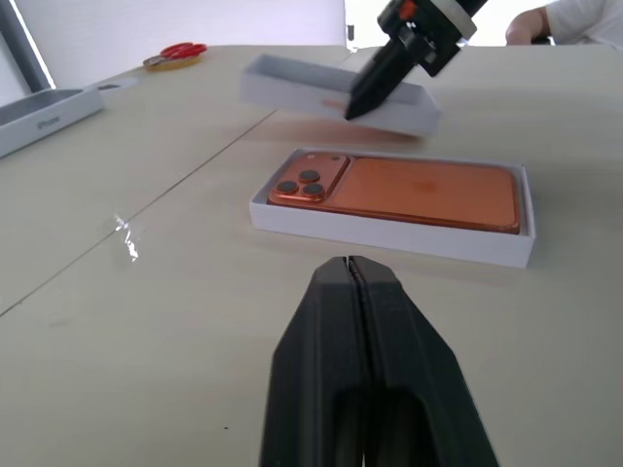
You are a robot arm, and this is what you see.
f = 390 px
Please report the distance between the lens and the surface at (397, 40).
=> 29 centimeters
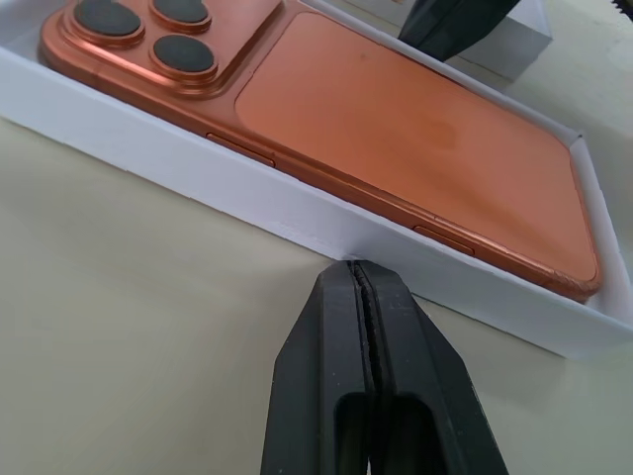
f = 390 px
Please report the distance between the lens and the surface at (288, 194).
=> 9 centimeters
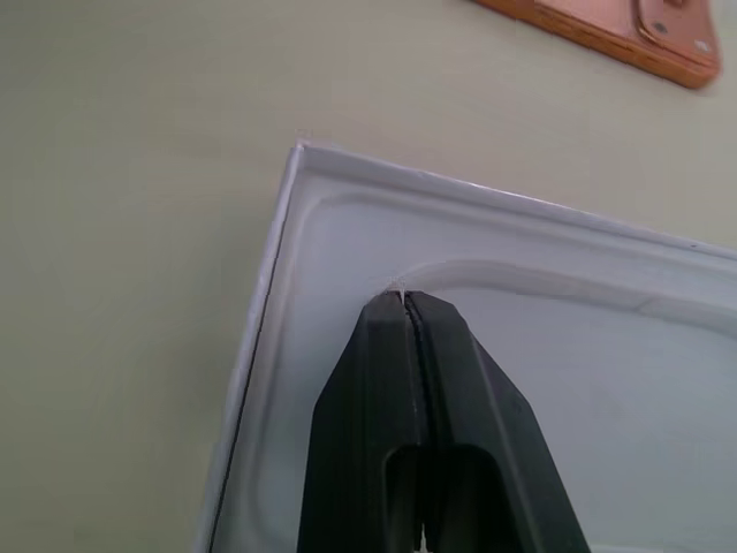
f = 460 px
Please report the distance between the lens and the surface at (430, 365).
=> 7 centimeters
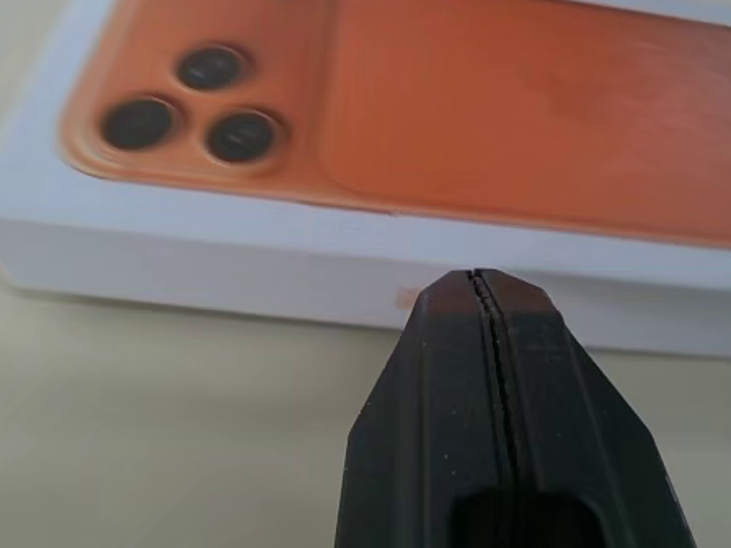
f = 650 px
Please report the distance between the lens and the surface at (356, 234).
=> 12 centimeters
